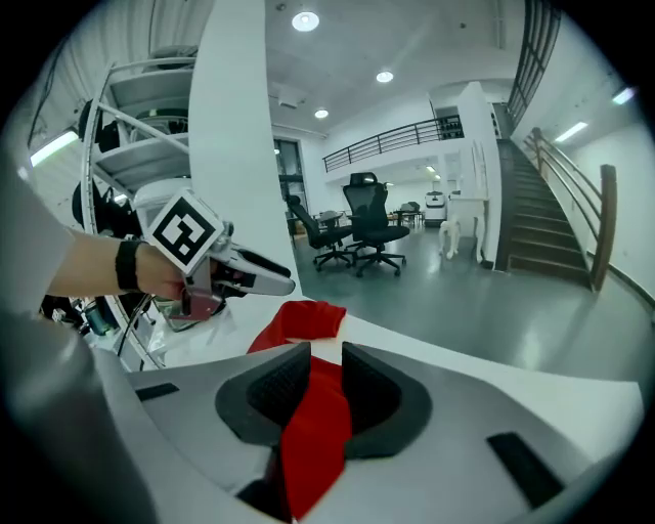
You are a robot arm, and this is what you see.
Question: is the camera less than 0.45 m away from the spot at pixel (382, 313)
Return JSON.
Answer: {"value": false}

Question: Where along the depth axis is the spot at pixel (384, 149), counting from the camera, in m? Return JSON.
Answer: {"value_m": 4.7}

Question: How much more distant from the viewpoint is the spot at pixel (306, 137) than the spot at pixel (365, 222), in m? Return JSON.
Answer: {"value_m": 3.8}

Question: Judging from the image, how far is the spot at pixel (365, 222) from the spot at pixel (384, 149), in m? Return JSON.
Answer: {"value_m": 5.1}

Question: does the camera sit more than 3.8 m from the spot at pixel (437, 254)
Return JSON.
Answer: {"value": false}

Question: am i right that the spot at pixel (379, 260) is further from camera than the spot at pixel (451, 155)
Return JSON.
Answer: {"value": false}

